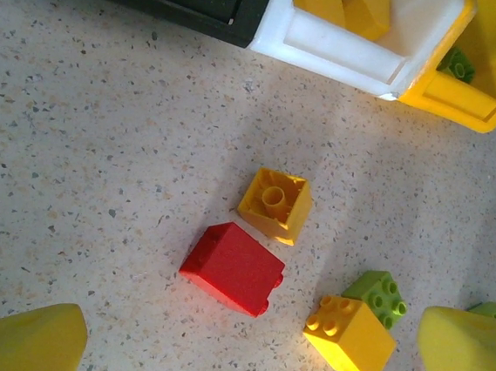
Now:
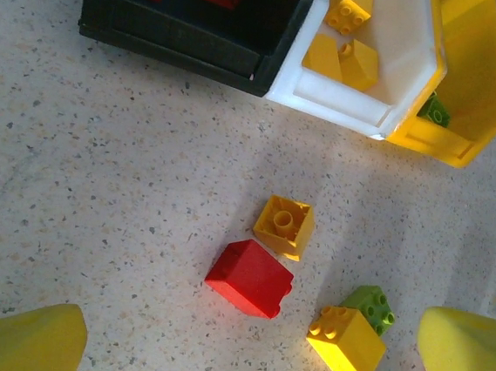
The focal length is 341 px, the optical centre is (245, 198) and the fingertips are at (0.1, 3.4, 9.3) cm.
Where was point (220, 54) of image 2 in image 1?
out of view
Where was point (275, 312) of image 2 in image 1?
[263, 307]
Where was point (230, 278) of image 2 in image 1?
[205, 270]
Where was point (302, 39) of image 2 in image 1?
out of view
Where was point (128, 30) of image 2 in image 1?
out of view
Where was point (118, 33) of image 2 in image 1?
out of view
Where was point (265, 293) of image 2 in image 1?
[250, 285]
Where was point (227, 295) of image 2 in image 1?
[206, 288]
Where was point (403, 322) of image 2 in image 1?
[416, 310]
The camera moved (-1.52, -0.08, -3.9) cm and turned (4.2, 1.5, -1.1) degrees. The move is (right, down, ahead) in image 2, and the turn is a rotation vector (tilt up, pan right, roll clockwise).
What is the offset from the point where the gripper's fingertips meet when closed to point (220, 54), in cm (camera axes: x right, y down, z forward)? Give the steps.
Match in image 1: out of view, so can't triangulate
Estimated depth ≈ 21.2 cm
Right of the camera ≈ -1.6 cm
Down from the camera ≈ -9.1 cm
From the fingertips = (right, down, depth) - fingertips = (-1.6, -9.1, 21.2) - (0.1, 3.4, 9.3) = (-1.7, -12.5, 11.9) cm
Would closing now pinch that exact spot? no
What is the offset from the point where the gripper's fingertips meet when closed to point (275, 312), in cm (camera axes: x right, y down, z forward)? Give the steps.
Match in image 1: (263, 307)
Lens distortion: small
Corrected for the turn = (263, 307) rotated by (-4.2, -1.5, 1.1) degrees = (252, 335)
Parallax in x = 252 - 275 = -23 px
Pixels from centre = 252 - 245 = 7 px
Depth = (focal length × move right - pixels from centre × move ahead) / parallax = (341 × (-1.52) - 7 × (-3.9)) / (-23) = (-518.32 - (-27.3)) / (-23) = -491.02 / (-23) = 21.3 cm
Right of the camera = (x - centre x) × depth / focal length = (275 - 245) × 21.3 / 341 = 1.9 cm
Down from the camera = (y - centre y) × depth / focal length = (312 - 198) × 21.3 / 341 = 7.1 cm
From the fingertips = (right, down, depth) - fingertips = (1.9, 7.1, 21.3) - (0.1, 3.4, 9.3) = (1.8, 3.7, 12.0) cm
Would closing now pinch that exact spot? no
